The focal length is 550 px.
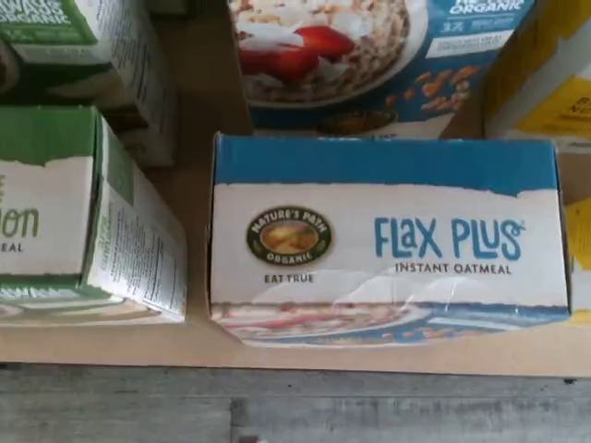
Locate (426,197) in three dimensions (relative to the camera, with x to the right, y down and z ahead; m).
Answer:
(0.043, -0.012, 0.194)

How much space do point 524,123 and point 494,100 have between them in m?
0.047

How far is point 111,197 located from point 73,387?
0.300 m

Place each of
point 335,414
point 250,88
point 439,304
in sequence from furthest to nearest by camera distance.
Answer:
point 335,414
point 250,88
point 439,304

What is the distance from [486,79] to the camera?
1.367 feet

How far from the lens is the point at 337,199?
0.193m

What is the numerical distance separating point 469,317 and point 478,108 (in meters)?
0.258

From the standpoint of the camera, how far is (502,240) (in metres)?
0.192

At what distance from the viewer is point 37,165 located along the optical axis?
194 mm

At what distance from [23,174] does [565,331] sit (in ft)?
1.164

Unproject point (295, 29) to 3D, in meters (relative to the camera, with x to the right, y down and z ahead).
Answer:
(-0.003, -0.084, 0.231)

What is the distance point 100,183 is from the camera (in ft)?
0.644

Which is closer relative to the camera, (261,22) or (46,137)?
(46,137)

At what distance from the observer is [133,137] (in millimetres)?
337

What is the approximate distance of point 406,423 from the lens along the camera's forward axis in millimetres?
450

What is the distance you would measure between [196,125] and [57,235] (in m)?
0.231

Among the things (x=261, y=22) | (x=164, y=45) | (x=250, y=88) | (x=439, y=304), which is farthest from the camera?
(x=164, y=45)

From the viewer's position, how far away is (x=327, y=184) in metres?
0.194

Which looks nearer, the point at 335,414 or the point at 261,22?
the point at 261,22

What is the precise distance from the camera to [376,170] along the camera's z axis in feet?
0.643

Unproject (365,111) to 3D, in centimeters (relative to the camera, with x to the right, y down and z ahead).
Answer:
(3.5, -6.7, 31.1)

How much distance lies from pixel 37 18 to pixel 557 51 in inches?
10.27
